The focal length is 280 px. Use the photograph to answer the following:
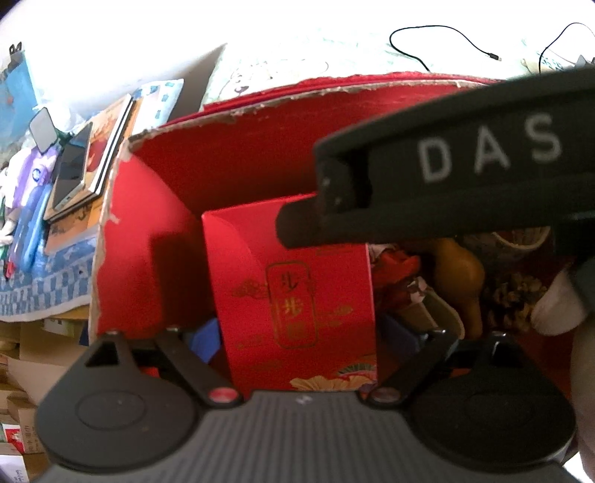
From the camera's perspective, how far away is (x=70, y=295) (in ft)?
0.841

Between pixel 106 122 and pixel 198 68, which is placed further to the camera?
pixel 198 68

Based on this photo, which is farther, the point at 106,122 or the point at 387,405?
the point at 106,122

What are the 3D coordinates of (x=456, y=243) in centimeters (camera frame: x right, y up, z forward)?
(10.7, 0.2, 17.8)

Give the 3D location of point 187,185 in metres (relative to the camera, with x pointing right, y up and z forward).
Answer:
(-0.081, 0.041, 0.174)

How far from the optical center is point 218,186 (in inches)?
7.12

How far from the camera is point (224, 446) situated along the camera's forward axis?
0.140 ft

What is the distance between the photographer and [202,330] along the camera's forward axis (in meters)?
0.108

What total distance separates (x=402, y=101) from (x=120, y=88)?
62.2 centimetres

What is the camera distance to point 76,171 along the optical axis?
0.926 ft

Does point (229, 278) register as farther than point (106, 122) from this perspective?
No

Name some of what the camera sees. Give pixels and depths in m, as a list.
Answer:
- small red gift box (298, 297): 0.128 m
- large red cardboard box (242, 156): 0.157 m
- pine cone (513, 297): 0.152 m

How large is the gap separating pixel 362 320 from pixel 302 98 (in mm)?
111

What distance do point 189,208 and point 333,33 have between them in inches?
15.82

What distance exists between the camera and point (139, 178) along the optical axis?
5.35 inches

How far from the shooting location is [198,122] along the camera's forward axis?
0.408ft

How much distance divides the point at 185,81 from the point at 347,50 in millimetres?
348

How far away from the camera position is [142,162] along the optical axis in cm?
13.9
